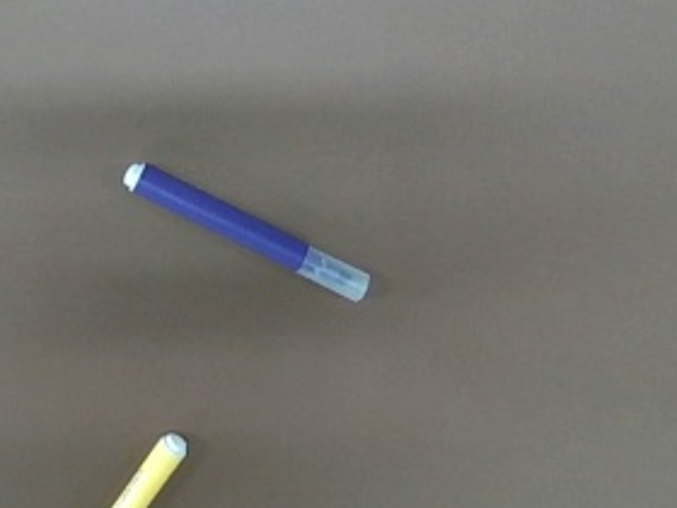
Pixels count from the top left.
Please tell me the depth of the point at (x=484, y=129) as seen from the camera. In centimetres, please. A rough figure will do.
46 centimetres

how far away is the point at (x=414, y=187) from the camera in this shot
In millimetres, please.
471 millimetres

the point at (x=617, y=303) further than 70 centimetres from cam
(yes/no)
No

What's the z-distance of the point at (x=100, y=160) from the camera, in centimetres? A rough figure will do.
45 centimetres

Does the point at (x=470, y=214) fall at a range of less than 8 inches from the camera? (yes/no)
No

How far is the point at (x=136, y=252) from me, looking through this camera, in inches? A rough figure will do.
18 inches

